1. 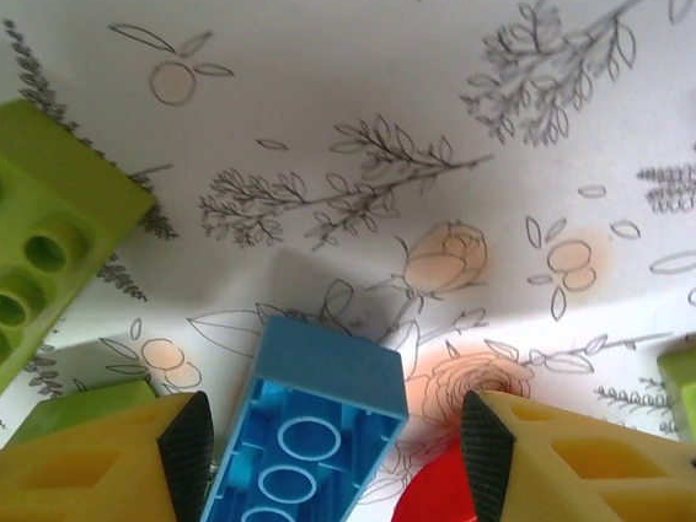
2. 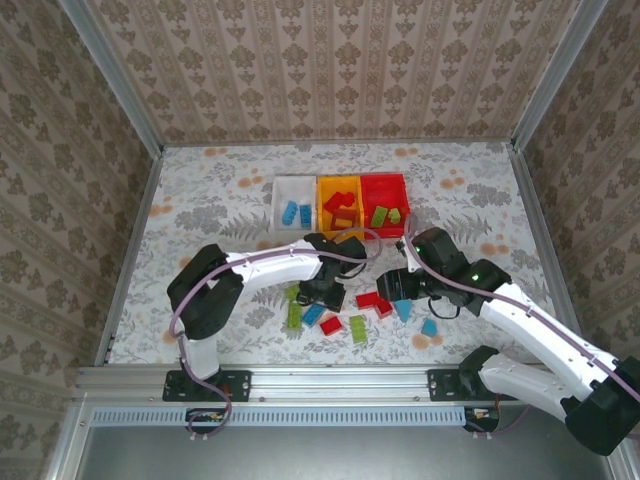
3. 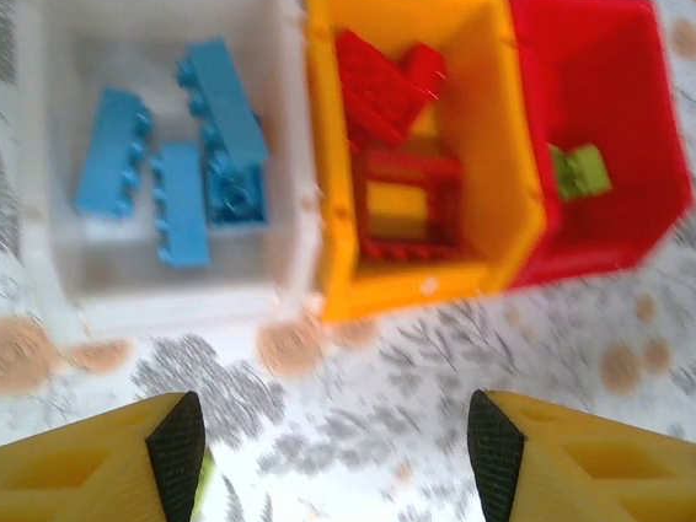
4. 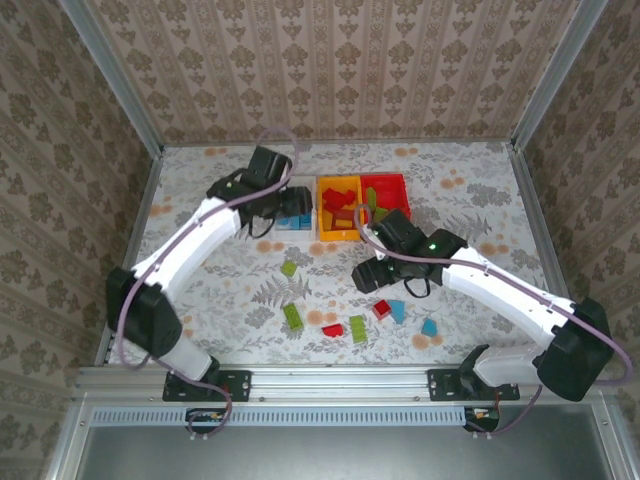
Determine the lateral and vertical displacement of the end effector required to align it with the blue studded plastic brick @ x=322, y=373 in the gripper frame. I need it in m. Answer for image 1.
left by 0.003 m, up by 0.004 m
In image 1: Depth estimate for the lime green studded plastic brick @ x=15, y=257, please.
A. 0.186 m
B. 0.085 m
B.
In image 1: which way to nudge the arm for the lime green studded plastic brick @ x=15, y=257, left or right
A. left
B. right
A.
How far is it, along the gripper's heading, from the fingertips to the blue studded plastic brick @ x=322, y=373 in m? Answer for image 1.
0.007 m
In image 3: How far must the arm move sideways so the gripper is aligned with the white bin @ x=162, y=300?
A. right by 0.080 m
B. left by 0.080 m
B.
